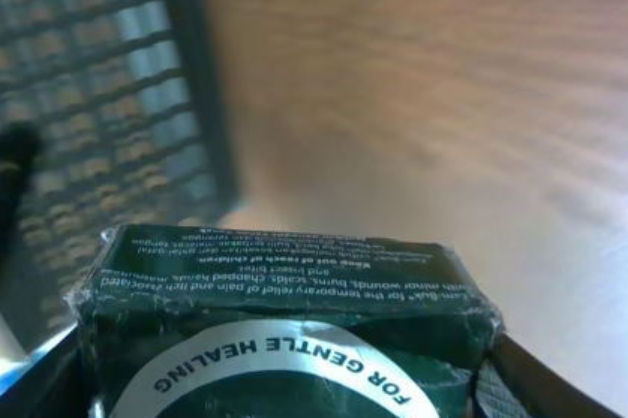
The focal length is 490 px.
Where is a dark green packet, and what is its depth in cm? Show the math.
Pixel: (264, 334)
Endpoints: (80, 331), (499, 331)
Size in pixels = 499 - 80 = 419 px
Actual size ≈ 6.0 cm
Distance from the camera = focal length × actual size / size in pixels = 490 × 6.0 / 419 = 7.0 cm
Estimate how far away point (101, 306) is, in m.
0.07
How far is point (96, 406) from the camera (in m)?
0.07
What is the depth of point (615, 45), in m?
0.17
